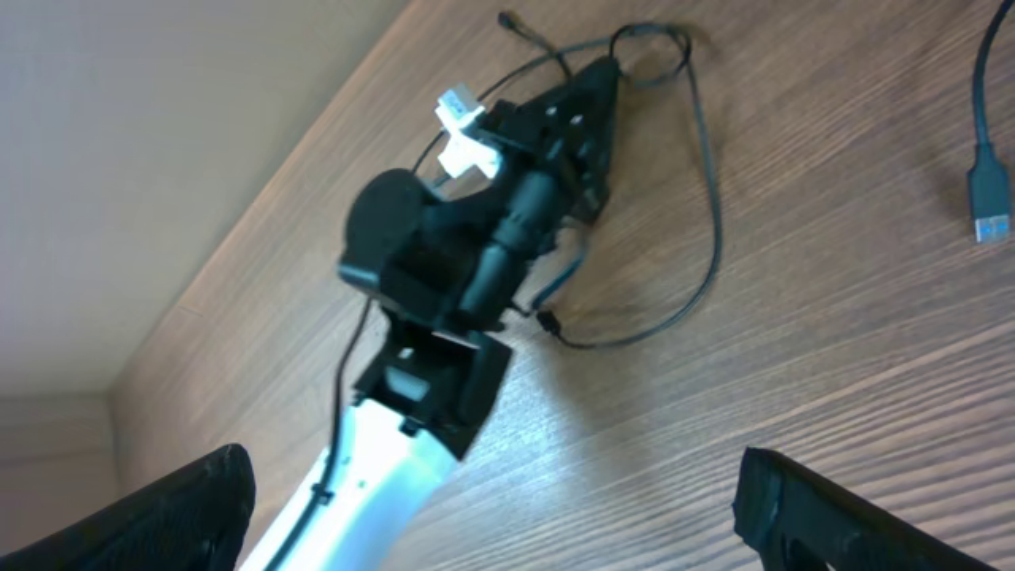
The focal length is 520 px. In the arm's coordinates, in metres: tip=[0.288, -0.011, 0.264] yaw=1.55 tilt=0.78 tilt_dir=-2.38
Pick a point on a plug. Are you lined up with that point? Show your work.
Plug: pixel (988, 173)
Where the gripper would land, going straight down: (754, 376)
Error right in the picture ≈ 0.112 m
Error up in the picture ≈ 0.105 m
Picture right, in the arm's axes = (cos(yaw), sin(yaw)) = (cos(1.55), sin(1.55)) = (0.021, 1.000)
Picture up, in the arm's axes = (-sin(yaw), cos(yaw)) = (-1.000, 0.021)
Move = error right × picture right + error up × picture up = 0.112 × (0.021, 1.000) + 0.105 × (-1.000, 0.021) = (-0.103, 0.114) m
Target = tip + move = (0.288, -0.011) + (-0.103, 0.114) = (0.185, 0.103) m
Distance to move = √((-0.103)² + 0.114²) = 0.154 m
Lined up (within 0.02 m)? 0.154 ≥ 0.02, so no
